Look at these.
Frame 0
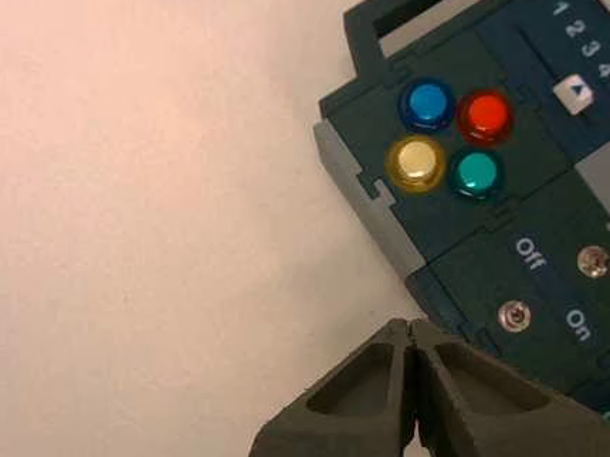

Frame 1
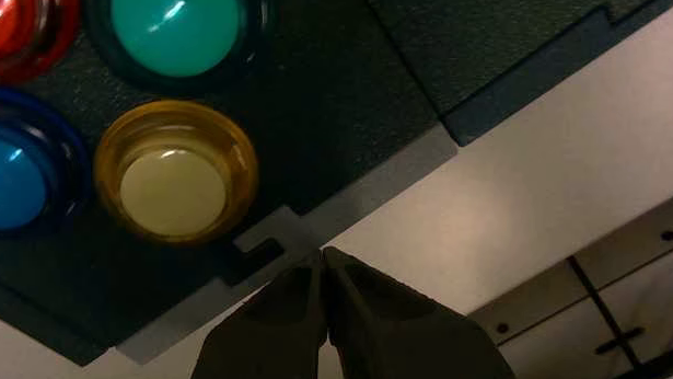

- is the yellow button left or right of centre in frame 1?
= left
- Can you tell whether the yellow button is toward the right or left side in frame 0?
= right
